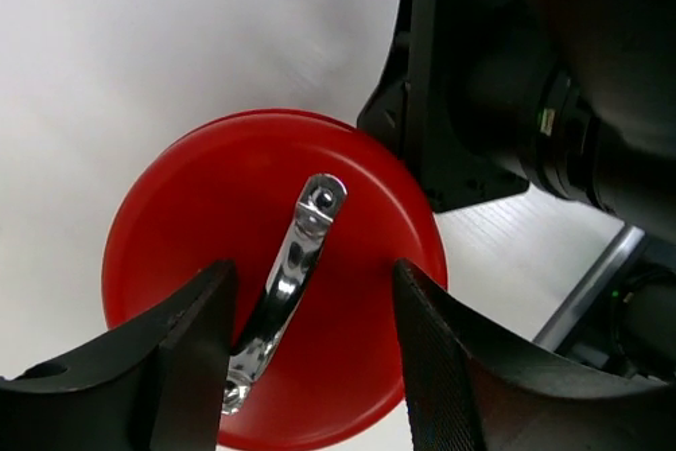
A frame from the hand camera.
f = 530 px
The depth of the small metal handle is 14.7 cm.
The estimate for the length of the small metal handle is 7.8 cm.
Side to side, the width of the small metal handle is about 1.1 cm.
